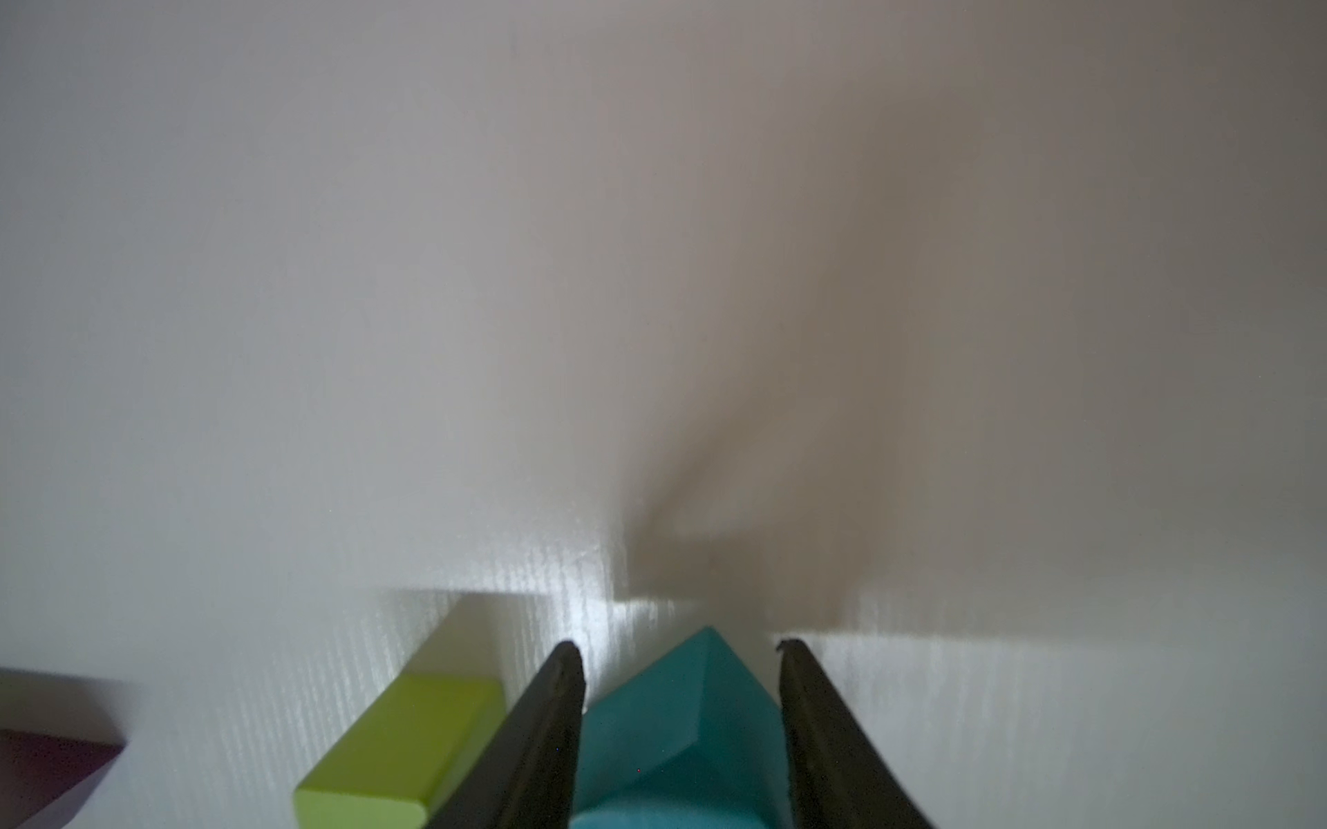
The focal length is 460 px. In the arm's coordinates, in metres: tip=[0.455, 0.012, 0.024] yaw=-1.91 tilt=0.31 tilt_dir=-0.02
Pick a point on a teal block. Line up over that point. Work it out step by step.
Teal block: pixel (684, 755)
Going straight down, the gripper lands at: (676, 671)
Offset right in the picture: about 0.003 m
Offset up in the picture: about -0.002 m
Picture right, in the arm's axes = (cos(yaw), sin(yaw)) = (cos(-1.91), sin(-1.91)) = (-0.333, -0.943)
Picture up, in the arm's axes = (-sin(yaw), cos(yaw)) = (0.943, -0.333)
Move = offset right * picture right + offset up * picture up = 0.003 * (-0.333, -0.943) + (-0.002) * (0.943, -0.333) = (-0.003, -0.002) m
Target = tip + move = (0.455, 0.012) + (-0.003, -0.002) = (0.452, 0.010) m
Length of the move = sqrt((-0.003)^2 + (-0.002)^2) = 0.004 m
Lined up before moving (within 0.02 m)? 0.004 < 0.02, so yes
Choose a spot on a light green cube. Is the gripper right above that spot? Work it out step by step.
Light green cube: pixel (394, 769)
Going straight down, the gripper lands at: (676, 671)
Offset right in the picture: about -0.059 m
Offset up in the picture: about -0.022 m
Picture right, in the arm's axes = (cos(yaw), sin(yaw)) = (cos(-1.91), sin(-1.91)) = (-0.333, -0.943)
Picture up, in the arm's axes = (-sin(yaw), cos(yaw)) = (0.943, -0.333)
Move = offset right * picture right + offset up * picture up = -0.059 * (-0.333, -0.943) + (-0.022) * (0.943, -0.333) = (-0.001, 0.063) m
Target = tip + move = (0.455, 0.012) + (-0.001, 0.063) = (0.454, 0.075) m
Length of the move = sqrt((-0.001)^2 + 0.063^2) = 0.063 m
Lined up (within 0.02 m)? 0.063 >= 0.02, so no
